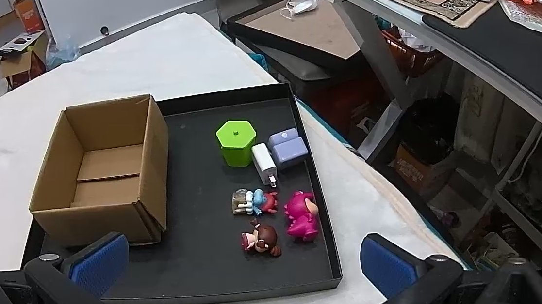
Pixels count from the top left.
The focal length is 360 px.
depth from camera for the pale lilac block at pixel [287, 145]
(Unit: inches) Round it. 20
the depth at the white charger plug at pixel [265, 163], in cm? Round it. 49
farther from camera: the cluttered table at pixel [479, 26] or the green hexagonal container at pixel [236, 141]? green hexagonal container
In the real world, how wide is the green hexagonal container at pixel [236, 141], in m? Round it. 0.05
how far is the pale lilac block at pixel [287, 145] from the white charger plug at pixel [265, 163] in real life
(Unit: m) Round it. 0.04
